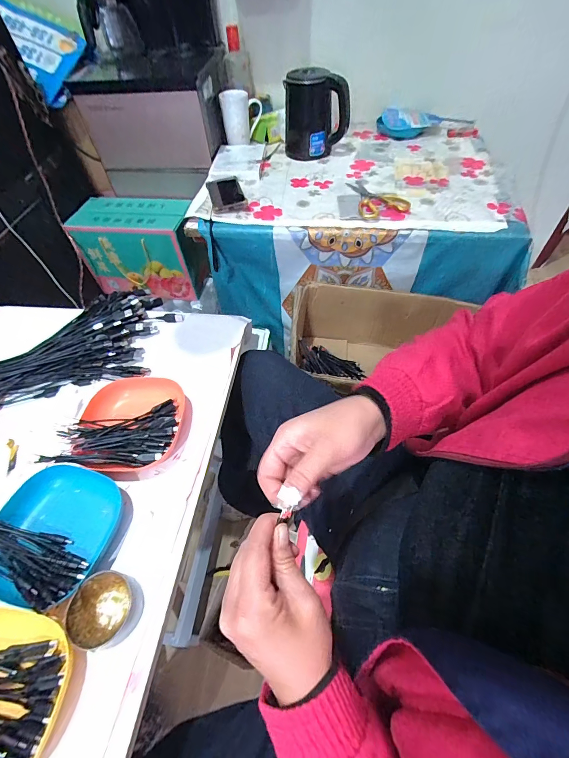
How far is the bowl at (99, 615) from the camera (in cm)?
33.7
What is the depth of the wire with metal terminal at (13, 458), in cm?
46.3
